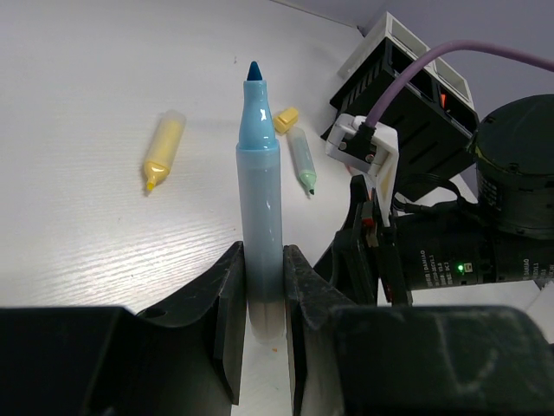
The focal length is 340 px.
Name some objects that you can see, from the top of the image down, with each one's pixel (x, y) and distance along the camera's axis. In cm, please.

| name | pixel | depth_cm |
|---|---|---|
| yellow marker | [285, 120] | 43.7 |
| yellow marker | [158, 161] | 30.7 |
| green marker | [305, 172] | 41.2 |

